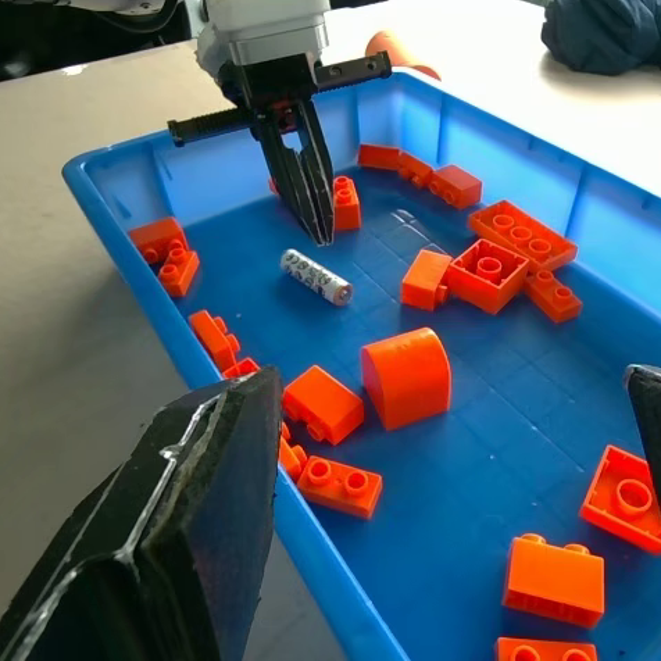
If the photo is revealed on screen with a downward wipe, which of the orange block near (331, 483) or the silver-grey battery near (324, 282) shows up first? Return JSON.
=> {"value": "the silver-grey battery"}
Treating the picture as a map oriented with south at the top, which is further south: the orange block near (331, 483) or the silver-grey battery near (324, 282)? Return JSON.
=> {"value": "the silver-grey battery"}
